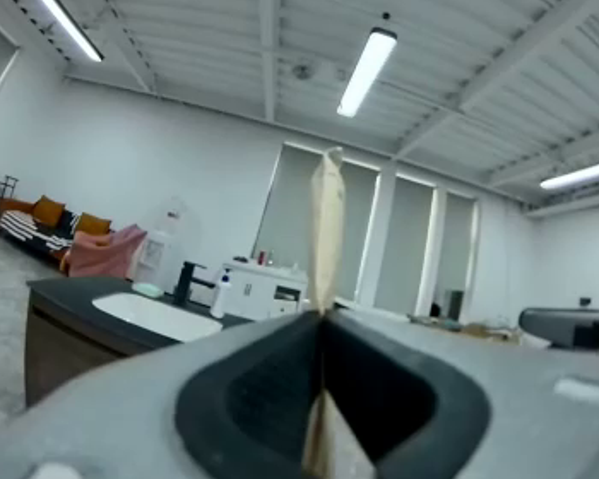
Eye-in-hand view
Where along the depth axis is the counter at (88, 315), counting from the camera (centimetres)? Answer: Around 62.2 cm
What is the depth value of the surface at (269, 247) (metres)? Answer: Around 3.381 m
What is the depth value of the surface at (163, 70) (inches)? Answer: Around 105.6 in
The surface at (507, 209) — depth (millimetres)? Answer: Around 3716 mm
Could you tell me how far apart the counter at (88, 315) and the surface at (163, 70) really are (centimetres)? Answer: Around 335.5 cm
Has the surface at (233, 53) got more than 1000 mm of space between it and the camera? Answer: Yes
